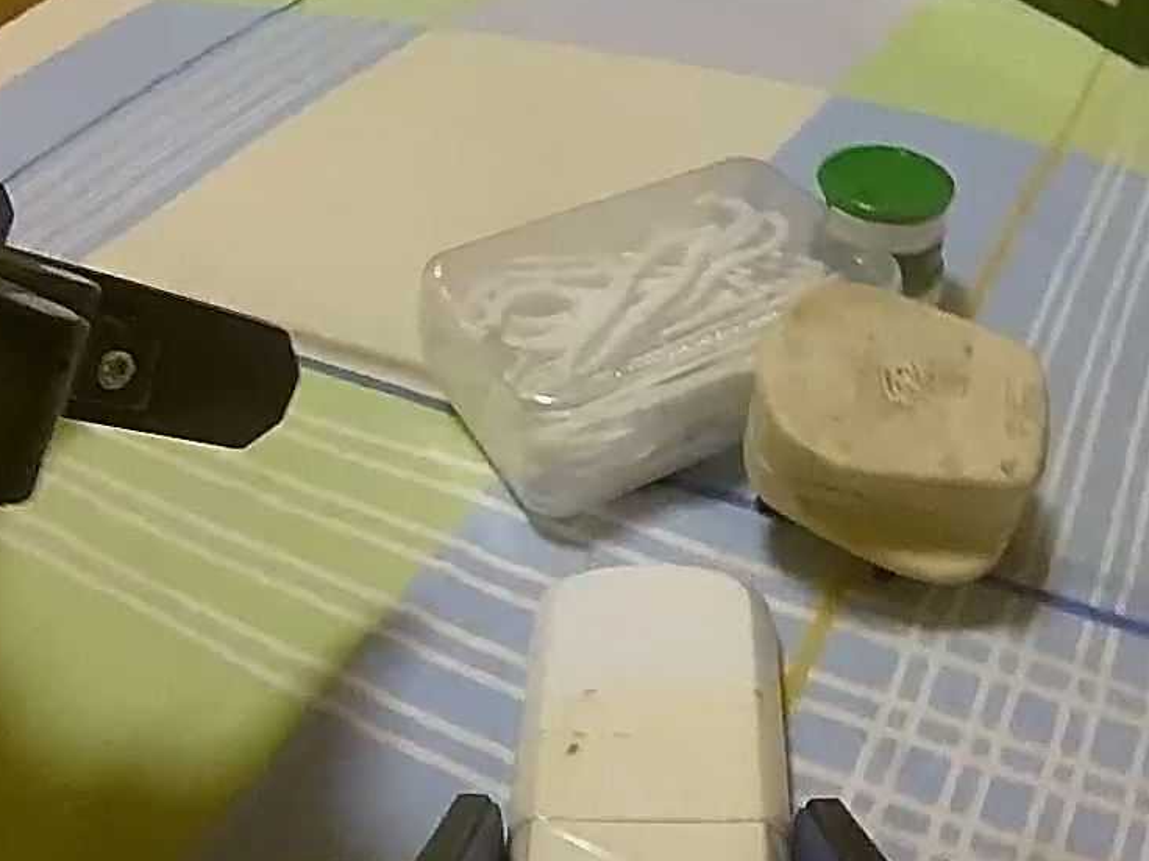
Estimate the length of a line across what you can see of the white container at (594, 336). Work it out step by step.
True span ≈ 8.3 cm
Edge pixels: (456, 408), (833, 239)
Span in pixels = √((833 - 456)² + (408 - 239)²) = 413 px
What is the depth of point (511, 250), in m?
0.228
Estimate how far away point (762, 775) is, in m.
0.146
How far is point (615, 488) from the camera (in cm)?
21.3
